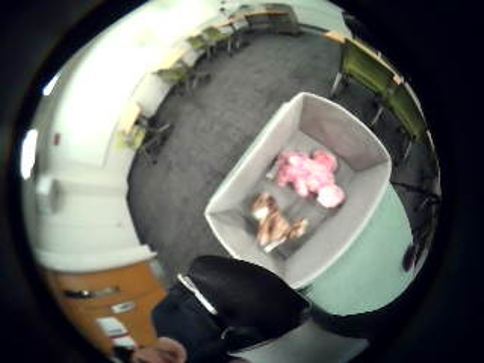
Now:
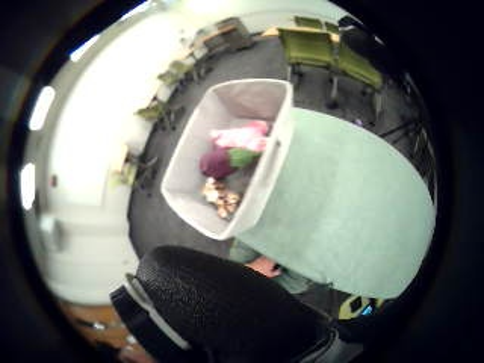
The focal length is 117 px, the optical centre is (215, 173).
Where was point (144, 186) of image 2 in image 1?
[150, 151]
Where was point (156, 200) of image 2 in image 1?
[162, 169]
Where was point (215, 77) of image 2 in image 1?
[251, 54]
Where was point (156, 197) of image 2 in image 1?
[162, 166]
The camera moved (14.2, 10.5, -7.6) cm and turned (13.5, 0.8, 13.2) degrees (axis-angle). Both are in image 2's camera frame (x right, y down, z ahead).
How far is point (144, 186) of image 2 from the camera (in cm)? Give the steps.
In image 1: (150, 151)
Lens distortion: too large to triangulate
Estimated depth ≈ 197.9 cm
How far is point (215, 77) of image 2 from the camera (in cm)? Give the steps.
In image 1: (251, 54)
Lens distortion: too large to triangulate
Estimated depth ≈ 175.0 cm
